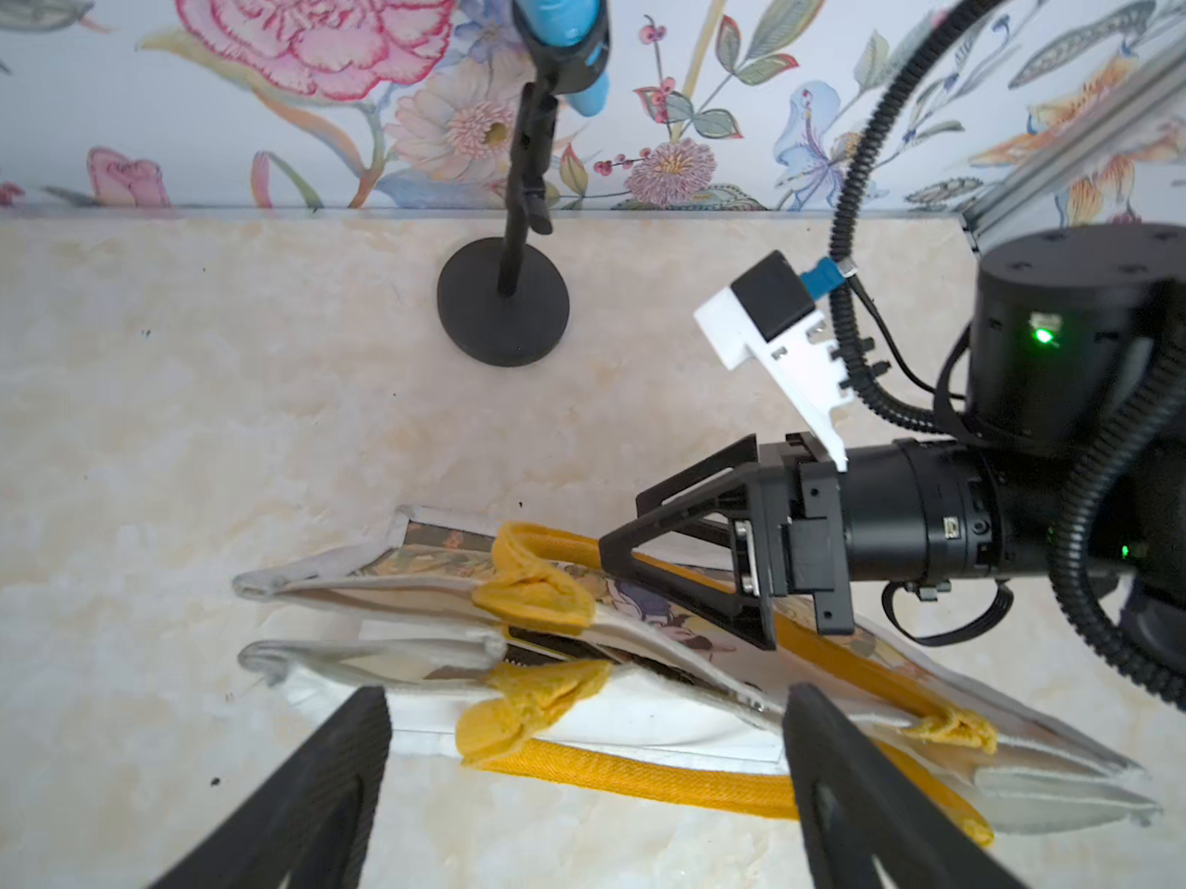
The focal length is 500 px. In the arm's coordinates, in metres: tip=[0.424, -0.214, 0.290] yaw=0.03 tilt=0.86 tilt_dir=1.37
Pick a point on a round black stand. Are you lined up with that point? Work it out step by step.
Round black stand: pixel (499, 328)
Going straight down, the gripper lands at: (543, 688)
Error right in the picture: about -0.009 m
Error up in the picture: about 0.231 m
Picture right, in the arm's axes = (cos(yaw), sin(yaw)) = (cos(0.03), sin(0.03)) = (1.000, 0.030)
Picture up, in the arm's axes = (-sin(yaw), cos(yaw)) = (-0.030, 1.000)
Move = error right * picture right + error up * picture up = -0.009 * (1.000, 0.030) + 0.231 * (-0.030, 1.000) = (-0.016, 0.231) m
New position = tip + move = (0.424, -0.214) + (-0.016, 0.231) = (0.408, 0.017) m
Length of the move = sqrt((-0.016)^2 + 0.231^2) = 0.232 m
Lined up (within 0.02 m)? 0.232 >= 0.02, so no
